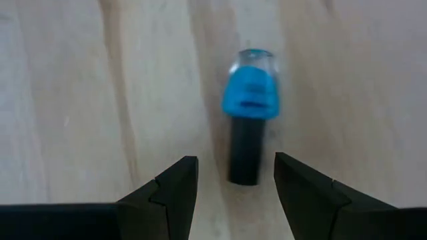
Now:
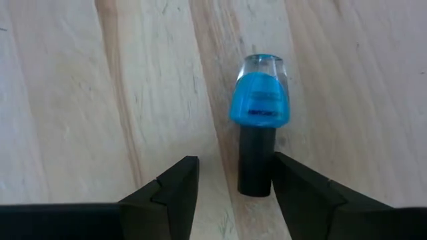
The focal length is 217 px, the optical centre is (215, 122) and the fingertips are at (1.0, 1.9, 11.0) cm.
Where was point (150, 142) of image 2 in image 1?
[145, 134]
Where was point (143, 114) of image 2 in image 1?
[140, 106]
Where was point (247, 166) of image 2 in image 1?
[237, 156]
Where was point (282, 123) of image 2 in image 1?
[272, 115]
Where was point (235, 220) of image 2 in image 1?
[224, 210]
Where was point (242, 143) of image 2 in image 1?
[233, 134]
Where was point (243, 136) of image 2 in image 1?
[234, 127]
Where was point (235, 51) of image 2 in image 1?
[230, 46]
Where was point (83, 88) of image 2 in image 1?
[84, 79]
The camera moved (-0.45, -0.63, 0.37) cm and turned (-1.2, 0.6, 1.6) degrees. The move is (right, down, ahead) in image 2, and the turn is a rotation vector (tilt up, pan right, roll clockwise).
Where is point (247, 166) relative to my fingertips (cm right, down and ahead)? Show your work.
Match in image 1: (237, 156)
Lens distortion: small
With the camera's turn undone = (237, 156) rotated by (1.2, -0.6, -1.6) degrees = (236, 151)
Parallax in y = 151 - 166 = -15 px
Pixels from centre = 151 - 122 = 29 px
Depth = (focal length * move down - pixels from centre * move ahead) / parallax = (217 * (-0.63) - 29 * 0.37) / (-15) = (-136.71 - 10.73) / (-15) = -147.44 / (-15) = 9.8 cm
Right of the camera = (x - centre x) * depth / focal length = (247 - 215) * 9.8 / 217 = 1.4 cm
Down from the camera = (y - centre y) * depth / focal length = (166 - 122) * 9.8 / 217 = 2.0 cm
Offset = (right, down, depth) - fingertips = (1.4, 2.0, 9.8) - (1.0, 1.9, 11.0) = (0.4, 0.1, -1.2) cm
Would closing now pinch that exact spot? yes
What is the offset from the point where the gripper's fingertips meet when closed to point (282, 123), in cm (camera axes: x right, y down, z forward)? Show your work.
Match in image 1: (272, 115)
Lens distortion: small
With the camera's turn undone = (272, 115) rotated by (1.2, -0.6, -1.6) degrees = (269, 109)
Parallax in y = 109 - 123 = -14 px
Pixels from centre = 109 - 122 = -13 px
Depth = (focal length * move down - pixels from centre * move ahead) / parallax = (217 * (-0.63) - (-13) * 0.37) / (-14) = (-136.71 - (-4.81)) / (-14) = -131.9 / (-14) = 9.4 cm
Right of the camera = (x - centre x) * depth / focal length = (282 - 215) * 9.4 / 217 = 2.9 cm
Down from the camera = (y - centre y) * depth / focal length = (123 - 122) * 9.4 / 217 = 0.0 cm
Offset = (right, down, depth) - fingertips = (2.9, 0.0, 9.4) - (1.0, 1.9, 11.0) = (1.9, -1.9, -1.6) cm
Would closing now pinch that exact spot? no
